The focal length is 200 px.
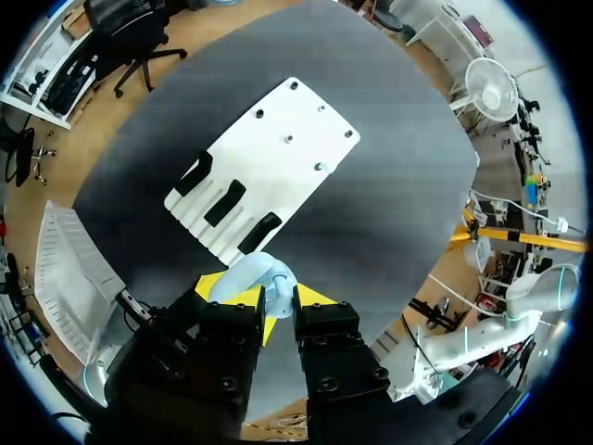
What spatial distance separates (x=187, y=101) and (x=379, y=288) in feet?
1.568

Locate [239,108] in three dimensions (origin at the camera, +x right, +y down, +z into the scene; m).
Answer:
(-0.073, -0.169, 0.273)

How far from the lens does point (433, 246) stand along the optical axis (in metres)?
0.341

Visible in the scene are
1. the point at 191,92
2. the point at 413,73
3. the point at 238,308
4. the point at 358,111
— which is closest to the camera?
the point at 238,308

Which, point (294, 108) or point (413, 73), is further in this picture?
point (413, 73)

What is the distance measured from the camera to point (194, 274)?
0.273m

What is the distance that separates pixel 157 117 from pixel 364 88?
1.263ft

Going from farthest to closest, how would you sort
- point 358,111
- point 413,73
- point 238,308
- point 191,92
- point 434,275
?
point 434,275 > point 413,73 > point 358,111 > point 191,92 > point 238,308

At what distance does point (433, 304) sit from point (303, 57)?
205.8 cm

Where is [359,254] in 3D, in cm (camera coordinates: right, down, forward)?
(12.3, 6.5, 31.0)

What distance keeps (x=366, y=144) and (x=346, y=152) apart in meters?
0.050

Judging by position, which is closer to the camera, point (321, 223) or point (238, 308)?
point (238, 308)

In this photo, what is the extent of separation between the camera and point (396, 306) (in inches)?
13.04

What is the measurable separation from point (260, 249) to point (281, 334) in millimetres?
158

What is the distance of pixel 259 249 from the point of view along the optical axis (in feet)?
0.927

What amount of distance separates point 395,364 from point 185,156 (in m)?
0.683

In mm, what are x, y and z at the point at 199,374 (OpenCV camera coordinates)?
(-30, 55, 46)

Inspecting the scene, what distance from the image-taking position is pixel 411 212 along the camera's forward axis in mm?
326

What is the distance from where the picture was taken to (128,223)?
0.831ft

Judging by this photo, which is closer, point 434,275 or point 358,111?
point 358,111

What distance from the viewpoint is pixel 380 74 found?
308 millimetres

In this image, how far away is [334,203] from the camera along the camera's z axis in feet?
0.981

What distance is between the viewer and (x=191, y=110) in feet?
0.858
